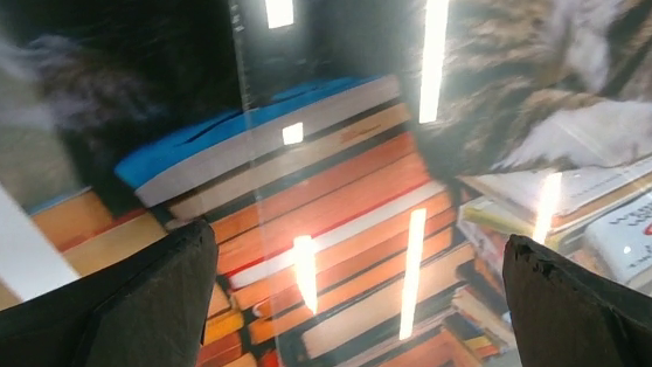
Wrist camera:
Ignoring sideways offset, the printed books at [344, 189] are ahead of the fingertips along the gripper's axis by 24 mm.
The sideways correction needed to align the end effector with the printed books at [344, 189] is 6 mm to the left.
